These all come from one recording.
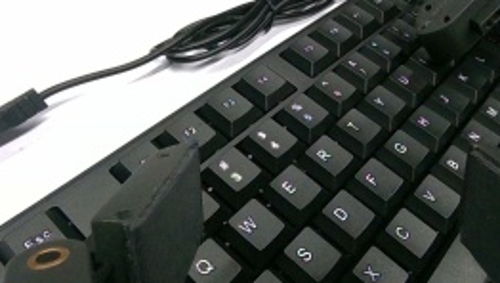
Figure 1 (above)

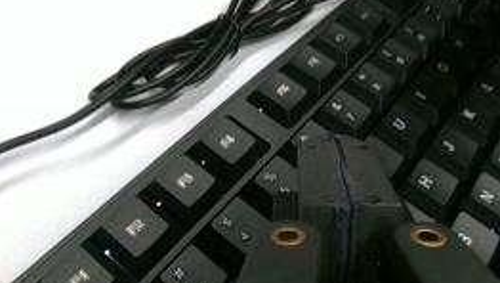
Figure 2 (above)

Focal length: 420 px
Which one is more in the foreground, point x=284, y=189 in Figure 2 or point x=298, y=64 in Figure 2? point x=284, y=189 in Figure 2
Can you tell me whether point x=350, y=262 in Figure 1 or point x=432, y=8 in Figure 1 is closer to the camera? point x=350, y=262 in Figure 1
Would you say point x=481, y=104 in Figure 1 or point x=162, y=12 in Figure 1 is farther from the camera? point x=162, y=12 in Figure 1
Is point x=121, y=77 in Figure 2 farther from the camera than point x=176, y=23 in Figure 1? no
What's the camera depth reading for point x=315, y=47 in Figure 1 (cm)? 18.2 cm
